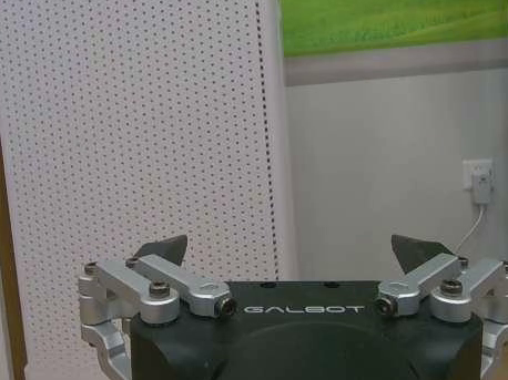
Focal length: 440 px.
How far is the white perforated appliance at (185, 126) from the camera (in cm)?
86.9
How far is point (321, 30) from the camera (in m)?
1.280
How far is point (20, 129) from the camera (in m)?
0.849
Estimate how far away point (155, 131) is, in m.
0.816
